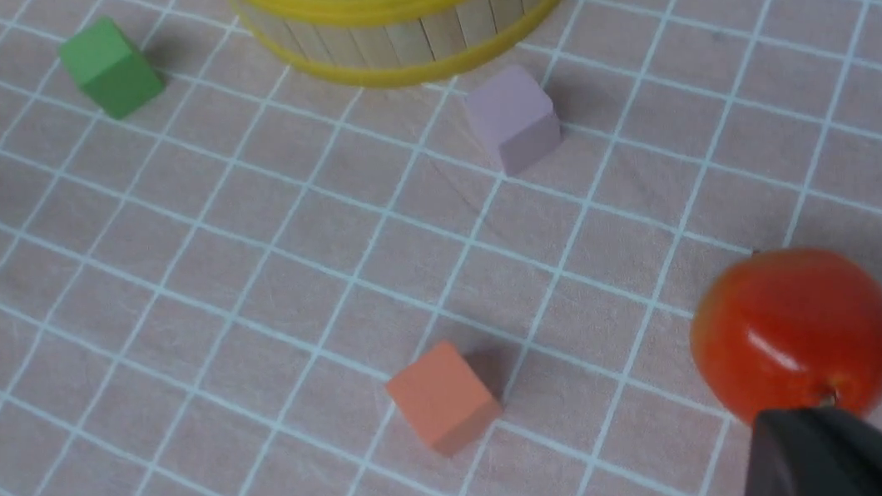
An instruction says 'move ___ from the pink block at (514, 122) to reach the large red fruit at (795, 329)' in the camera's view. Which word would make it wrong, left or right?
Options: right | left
left
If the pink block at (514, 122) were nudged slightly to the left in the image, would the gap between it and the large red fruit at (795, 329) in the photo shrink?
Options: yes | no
no
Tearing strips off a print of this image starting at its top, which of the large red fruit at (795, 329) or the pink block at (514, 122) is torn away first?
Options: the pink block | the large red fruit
the pink block
